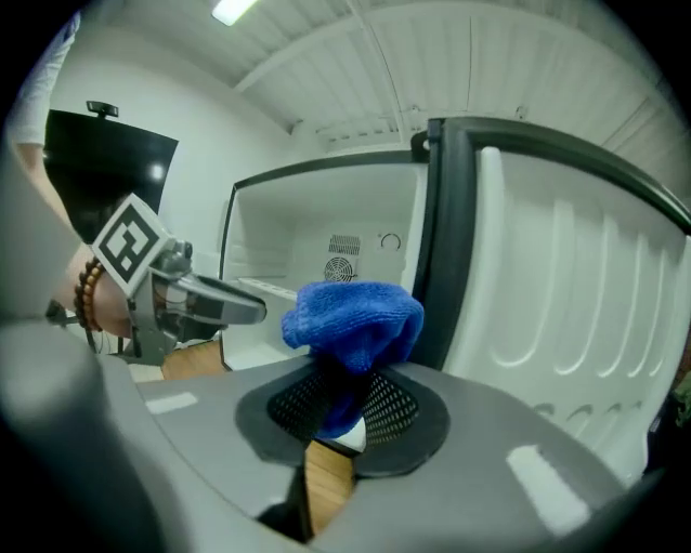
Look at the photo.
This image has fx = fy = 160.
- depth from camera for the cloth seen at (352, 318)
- 75 mm
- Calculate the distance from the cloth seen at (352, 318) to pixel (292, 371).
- 39 mm
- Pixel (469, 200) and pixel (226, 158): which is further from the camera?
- Pixel (226, 158)
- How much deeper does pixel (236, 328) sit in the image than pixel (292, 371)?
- 296 mm
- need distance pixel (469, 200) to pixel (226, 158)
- 2060 mm
